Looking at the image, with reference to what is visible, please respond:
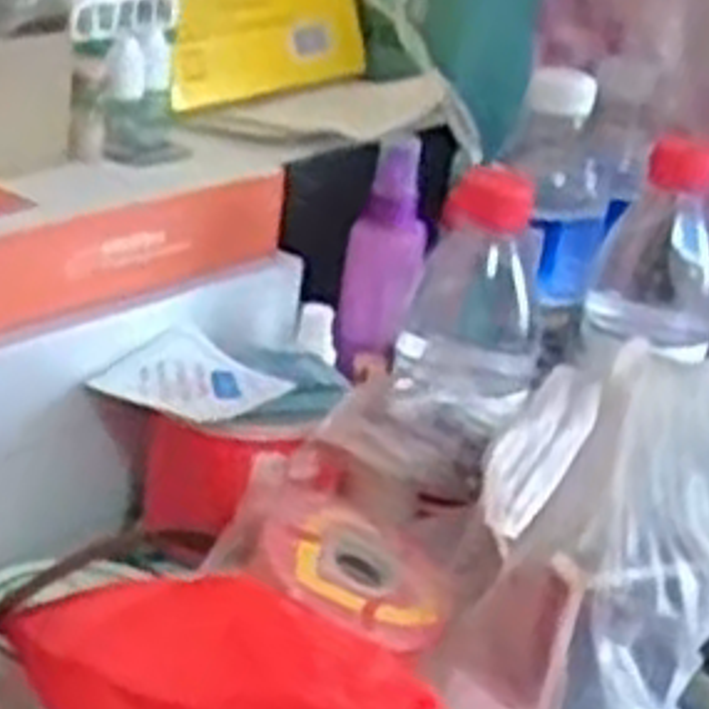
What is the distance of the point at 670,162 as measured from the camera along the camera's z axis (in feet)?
2.737

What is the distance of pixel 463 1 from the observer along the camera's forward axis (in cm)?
84.5

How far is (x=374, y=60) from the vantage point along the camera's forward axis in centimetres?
89.6

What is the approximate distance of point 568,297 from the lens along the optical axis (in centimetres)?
84.2

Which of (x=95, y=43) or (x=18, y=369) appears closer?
(x=18, y=369)

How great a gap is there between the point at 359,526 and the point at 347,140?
219 millimetres

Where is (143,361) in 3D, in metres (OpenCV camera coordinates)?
(-0.089, 0.003, 0.681)

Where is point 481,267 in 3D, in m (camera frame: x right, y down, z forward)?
(0.057, -0.039, 0.746)

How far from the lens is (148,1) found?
0.744 m

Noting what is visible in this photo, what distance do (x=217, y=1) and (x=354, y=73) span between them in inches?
3.81

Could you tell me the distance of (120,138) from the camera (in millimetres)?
736

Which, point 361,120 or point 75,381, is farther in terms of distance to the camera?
point 361,120

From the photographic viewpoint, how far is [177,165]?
743mm

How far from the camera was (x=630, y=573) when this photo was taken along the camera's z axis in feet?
1.936

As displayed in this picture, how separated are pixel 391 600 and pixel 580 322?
0.274 meters

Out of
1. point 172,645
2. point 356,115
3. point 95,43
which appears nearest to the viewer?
point 172,645

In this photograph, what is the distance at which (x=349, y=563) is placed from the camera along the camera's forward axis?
63.4cm

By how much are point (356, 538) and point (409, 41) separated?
32.9cm

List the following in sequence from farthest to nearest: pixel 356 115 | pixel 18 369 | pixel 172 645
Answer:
1. pixel 356 115
2. pixel 18 369
3. pixel 172 645

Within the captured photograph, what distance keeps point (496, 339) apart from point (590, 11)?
0.824ft

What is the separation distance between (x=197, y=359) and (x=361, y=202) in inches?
5.01

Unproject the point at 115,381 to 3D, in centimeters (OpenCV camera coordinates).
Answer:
(-9.9, 1.1, 66.8)

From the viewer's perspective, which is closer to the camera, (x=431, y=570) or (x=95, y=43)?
(x=431, y=570)
